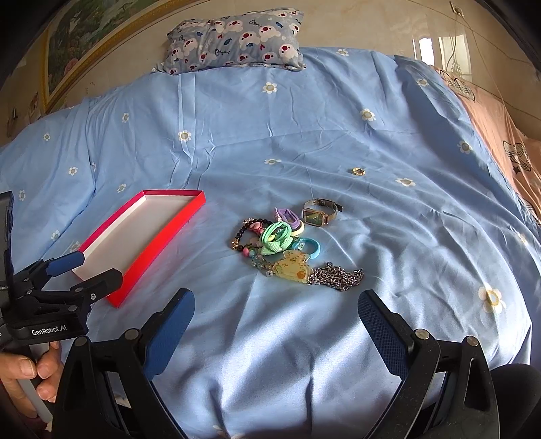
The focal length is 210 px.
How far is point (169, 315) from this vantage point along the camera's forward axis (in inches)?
3.11

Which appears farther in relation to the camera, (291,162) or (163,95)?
(163,95)

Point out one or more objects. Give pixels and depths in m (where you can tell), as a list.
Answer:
- dark beaded bracelet (242, 236)
- small gold ring (357, 171)
- watch (318, 213): 0.299 m
- peach blanket (500, 135)
- blue hair tie (313, 248)
- silver chain (338, 279)

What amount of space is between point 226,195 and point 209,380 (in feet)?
1.22

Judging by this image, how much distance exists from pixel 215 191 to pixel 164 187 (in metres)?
0.24

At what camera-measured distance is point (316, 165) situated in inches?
18.82

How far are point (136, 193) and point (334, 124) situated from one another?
673mm

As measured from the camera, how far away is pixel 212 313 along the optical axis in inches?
7.64

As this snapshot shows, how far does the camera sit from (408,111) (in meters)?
0.50

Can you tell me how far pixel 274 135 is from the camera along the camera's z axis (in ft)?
1.92

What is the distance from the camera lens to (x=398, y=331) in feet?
0.22

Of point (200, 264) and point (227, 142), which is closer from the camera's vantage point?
point (200, 264)

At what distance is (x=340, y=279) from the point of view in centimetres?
21.2

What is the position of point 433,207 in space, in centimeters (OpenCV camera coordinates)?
(27.2, -4.1, 27.9)

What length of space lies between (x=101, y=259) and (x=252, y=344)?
1.171 feet

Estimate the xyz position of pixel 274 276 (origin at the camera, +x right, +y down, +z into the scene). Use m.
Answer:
(-0.001, 0.051, 0.233)

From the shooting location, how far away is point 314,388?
5.04 inches

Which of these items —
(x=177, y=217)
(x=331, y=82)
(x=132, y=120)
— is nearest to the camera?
(x=177, y=217)
